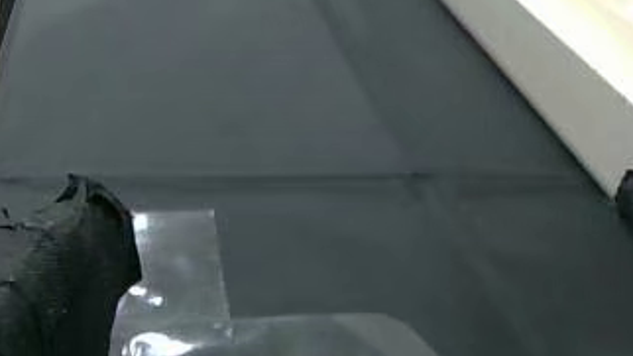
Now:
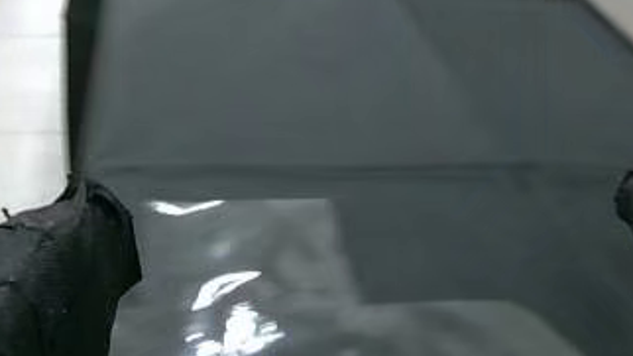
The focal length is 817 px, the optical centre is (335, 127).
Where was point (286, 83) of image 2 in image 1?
[181, 88]
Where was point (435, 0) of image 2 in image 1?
[349, 7]
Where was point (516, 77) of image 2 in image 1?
[418, 83]
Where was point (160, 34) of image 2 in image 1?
[58, 38]
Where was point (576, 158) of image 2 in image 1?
[466, 162]
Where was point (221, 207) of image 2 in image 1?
hidden
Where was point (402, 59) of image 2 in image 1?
[305, 65]
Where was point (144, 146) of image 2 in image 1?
[21, 150]
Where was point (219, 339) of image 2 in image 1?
hidden
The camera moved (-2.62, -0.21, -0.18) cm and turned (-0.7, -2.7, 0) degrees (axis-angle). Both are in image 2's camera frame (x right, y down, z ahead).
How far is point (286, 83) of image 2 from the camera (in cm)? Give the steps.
Match in image 1: (181, 88)
Lens distortion: small
With the camera's turn undone = (181, 88) rotated by (0.7, 2.7, 0) degrees = (220, 78)
Parallax in x = 220 - 286 = -66 px
Pixels from centre = 220 - 335 = -115 px
Depth = (focal length × move right - pixels from centre × move ahead) / parallax = (817 × (-2.62) - (-115) × (-0.18)) / (-66) = (-2140.54 - 20.7) / (-66) = -2161.24 / (-66) = 32.7 cm
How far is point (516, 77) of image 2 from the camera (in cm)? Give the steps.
Match in image 1: (418, 83)
Lens distortion: small
With the camera's turn undone = (418, 83) rotated by (0.7, 2.7, 0) degrees = (457, 73)
Parallax in x = 457 - 516 = -59 px
Pixels from centre = 457 - 335 = 122 px
Depth = (focal length × move right - pixels from centre × move ahead) / parallax = (817 × (-2.62) - 122 × (-0.18)) / (-59) = (-2140.54 - (-21.96)) / (-59) = -2118.58 / (-59) = 35.9 cm
